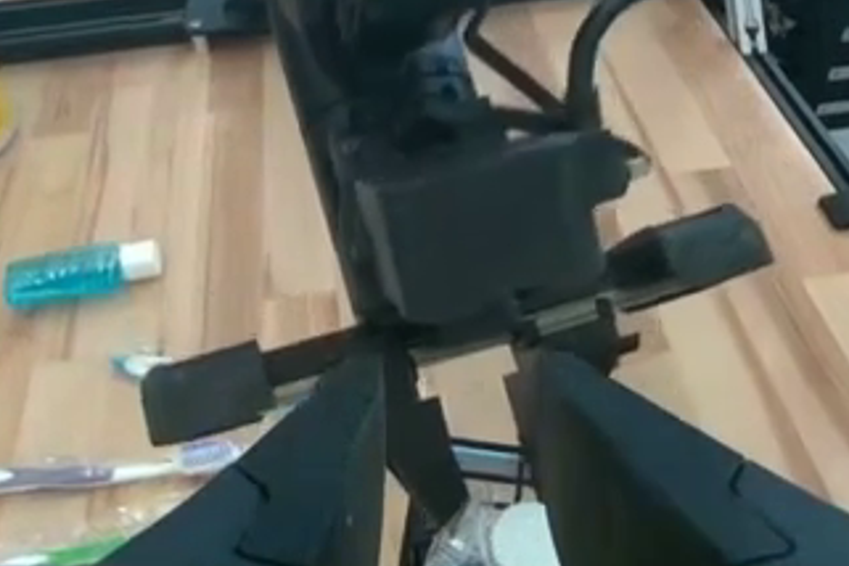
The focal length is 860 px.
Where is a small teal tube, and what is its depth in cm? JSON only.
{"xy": [75, 273], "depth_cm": 50.9}
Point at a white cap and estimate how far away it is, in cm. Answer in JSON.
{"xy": [522, 538], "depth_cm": 19.3}
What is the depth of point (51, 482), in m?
0.43
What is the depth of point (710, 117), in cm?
59.8
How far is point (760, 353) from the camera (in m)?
0.46
